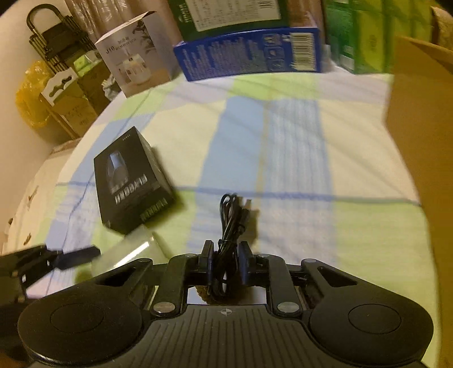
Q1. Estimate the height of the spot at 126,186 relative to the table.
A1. About 0.042 metres

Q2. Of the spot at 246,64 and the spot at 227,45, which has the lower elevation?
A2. The spot at 246,64

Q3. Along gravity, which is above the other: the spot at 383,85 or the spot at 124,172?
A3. The spot at 124,172

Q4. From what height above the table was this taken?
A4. About 0.179 metres

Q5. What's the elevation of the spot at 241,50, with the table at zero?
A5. About 0.052 metres

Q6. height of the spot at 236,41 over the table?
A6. About 0.071 metres

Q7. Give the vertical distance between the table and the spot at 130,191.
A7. About 0.041 metres

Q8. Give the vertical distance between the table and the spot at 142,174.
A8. About 0.043 metres

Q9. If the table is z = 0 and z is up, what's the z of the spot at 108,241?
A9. About 0.000 metres

